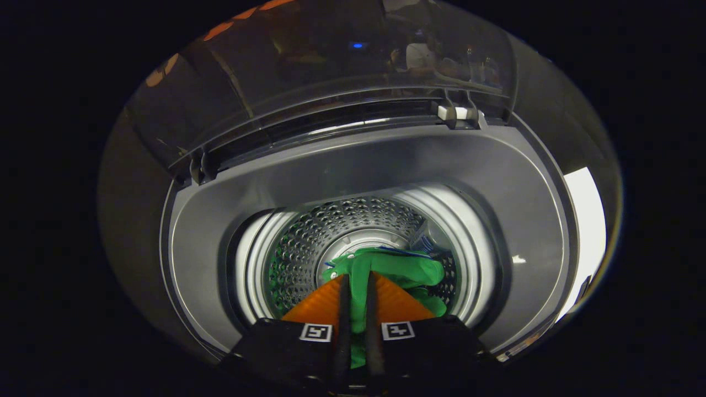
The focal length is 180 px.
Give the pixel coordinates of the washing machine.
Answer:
[353, 165]

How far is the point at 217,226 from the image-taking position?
5.70 inches

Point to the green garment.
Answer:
(397, 270)

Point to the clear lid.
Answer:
(309, 71)

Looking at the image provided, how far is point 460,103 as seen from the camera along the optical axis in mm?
102
